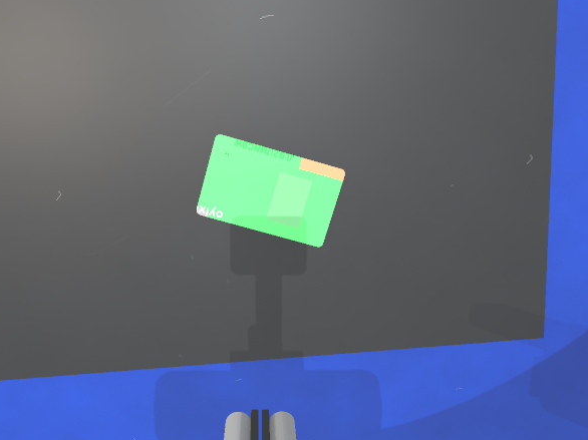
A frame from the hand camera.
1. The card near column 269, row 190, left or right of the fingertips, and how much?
0.6cm to the right.
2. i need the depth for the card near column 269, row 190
33.6cm.
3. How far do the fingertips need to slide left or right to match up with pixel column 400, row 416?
10.1cm to the right.
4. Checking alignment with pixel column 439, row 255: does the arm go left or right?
Right.
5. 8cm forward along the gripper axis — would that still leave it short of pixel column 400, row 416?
Yep.
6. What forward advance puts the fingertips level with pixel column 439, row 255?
19.5cm.
